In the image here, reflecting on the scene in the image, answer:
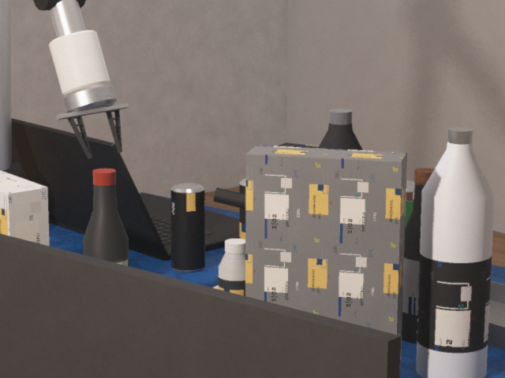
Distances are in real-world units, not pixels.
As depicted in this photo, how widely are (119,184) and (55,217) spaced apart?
0.972ft

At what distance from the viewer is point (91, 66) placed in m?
1.926

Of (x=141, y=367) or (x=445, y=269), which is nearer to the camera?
(x=141, y=367)

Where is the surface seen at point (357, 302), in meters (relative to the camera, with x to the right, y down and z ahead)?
(0.127, 0.136, 1.662)

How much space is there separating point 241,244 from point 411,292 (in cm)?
23.7

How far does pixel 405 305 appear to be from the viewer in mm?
1840

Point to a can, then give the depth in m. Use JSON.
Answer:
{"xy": [188, 227], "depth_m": 2.135}

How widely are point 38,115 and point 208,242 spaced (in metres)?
2.786

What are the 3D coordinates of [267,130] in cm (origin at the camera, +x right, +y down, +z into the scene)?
(6.0, -24.2, 569.1)

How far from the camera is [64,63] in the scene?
6.323 feet

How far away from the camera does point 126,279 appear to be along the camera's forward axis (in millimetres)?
1397

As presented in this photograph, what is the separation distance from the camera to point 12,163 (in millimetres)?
2260

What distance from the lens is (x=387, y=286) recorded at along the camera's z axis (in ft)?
5.412

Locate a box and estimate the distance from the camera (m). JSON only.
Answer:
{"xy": [327, 232], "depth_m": 1.651}

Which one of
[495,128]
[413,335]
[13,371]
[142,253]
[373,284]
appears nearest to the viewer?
[13,371]

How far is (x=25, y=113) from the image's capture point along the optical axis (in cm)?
492.6

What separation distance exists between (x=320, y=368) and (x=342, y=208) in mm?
414

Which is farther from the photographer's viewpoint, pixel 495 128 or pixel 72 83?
pixel 495 128

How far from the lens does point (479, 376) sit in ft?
5.613
